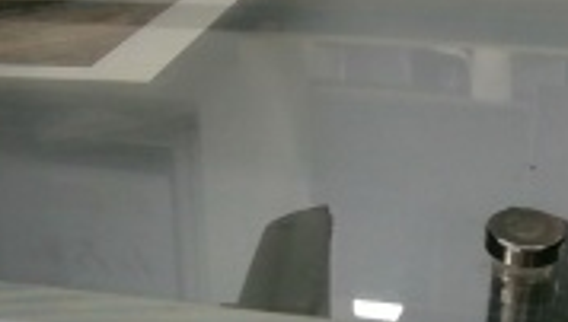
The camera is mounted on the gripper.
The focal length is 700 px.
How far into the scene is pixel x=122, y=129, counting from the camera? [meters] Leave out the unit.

0.109

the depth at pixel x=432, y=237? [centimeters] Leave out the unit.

7.7

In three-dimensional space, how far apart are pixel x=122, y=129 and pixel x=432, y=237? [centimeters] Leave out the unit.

5.4

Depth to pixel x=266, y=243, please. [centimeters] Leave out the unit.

7.8

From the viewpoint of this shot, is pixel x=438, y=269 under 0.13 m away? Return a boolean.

true

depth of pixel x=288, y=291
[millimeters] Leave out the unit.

70

